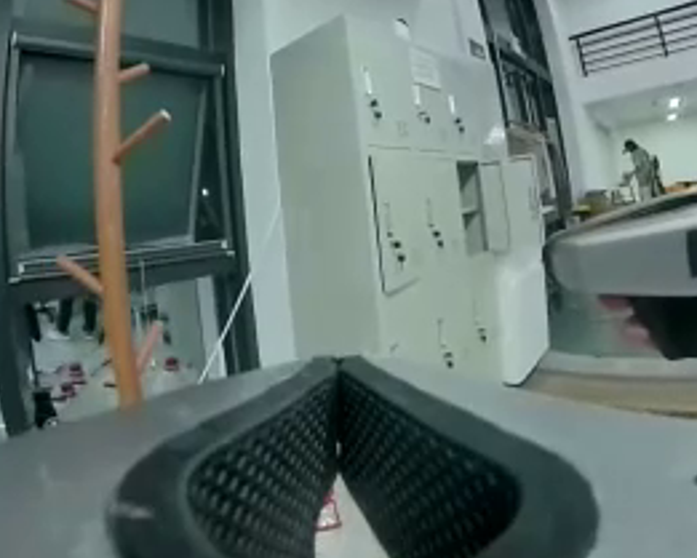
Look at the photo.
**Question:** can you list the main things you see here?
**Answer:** i can see pale lockers, a wooden pole with pegs, a dark-framed window, black gripper fingers, a railing and a person in the background.

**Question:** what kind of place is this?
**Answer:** an indoor room with lockers

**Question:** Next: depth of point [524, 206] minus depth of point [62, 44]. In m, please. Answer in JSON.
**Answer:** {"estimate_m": 0.72}

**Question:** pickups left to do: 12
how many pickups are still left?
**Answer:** 12 pickups

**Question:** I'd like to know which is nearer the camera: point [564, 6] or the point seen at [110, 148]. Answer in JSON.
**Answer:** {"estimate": "point seen at [110, 148]"}

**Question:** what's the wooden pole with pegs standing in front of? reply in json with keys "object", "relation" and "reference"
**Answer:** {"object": "wooden pole with pegs", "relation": "in front of", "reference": "dark-framed window"}

